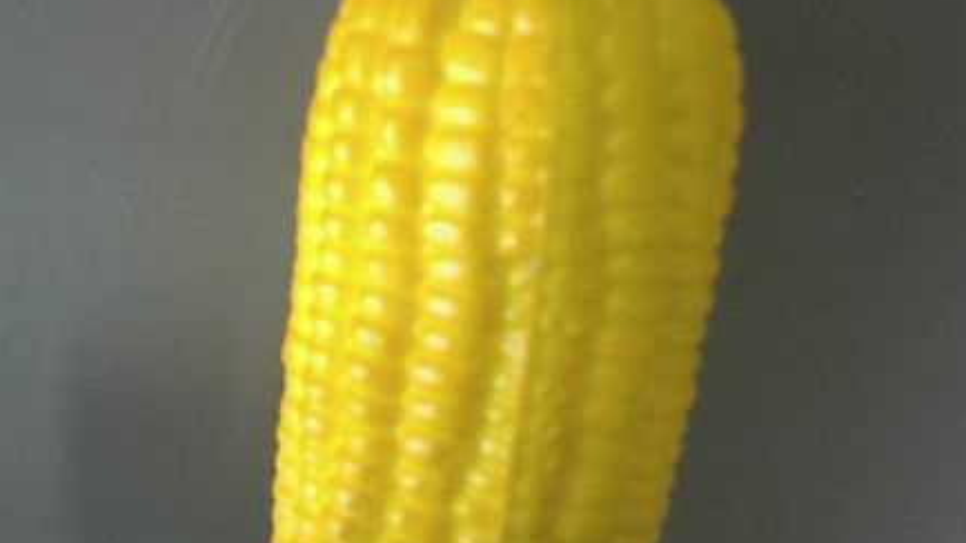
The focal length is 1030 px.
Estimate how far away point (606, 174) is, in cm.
10.9
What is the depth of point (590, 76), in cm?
10.8
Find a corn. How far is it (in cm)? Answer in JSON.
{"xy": [526, 114], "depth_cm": 10.8}
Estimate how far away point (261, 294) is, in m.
0.156
